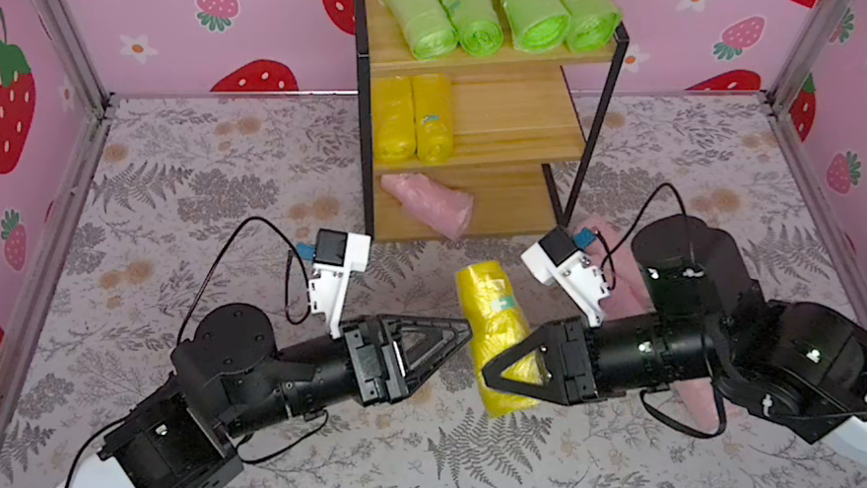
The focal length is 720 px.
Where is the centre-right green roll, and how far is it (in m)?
(589, 15), 0.775 m
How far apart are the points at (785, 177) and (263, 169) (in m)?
0.825
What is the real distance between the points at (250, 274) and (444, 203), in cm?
29.1
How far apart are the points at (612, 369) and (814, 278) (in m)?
0.605
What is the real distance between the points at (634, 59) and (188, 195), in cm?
77.0
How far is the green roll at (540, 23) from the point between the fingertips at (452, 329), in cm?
35.1
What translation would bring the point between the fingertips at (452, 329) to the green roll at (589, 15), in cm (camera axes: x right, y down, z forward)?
15.8, -30.6, 14.2
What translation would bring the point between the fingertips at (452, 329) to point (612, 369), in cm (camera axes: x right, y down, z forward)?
12.2, 1.7, -6.3
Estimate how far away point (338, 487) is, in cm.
83.9
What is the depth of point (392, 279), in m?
1.012
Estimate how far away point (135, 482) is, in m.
0.512
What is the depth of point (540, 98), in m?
0.995
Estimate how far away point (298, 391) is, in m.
0.572
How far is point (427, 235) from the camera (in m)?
1.023
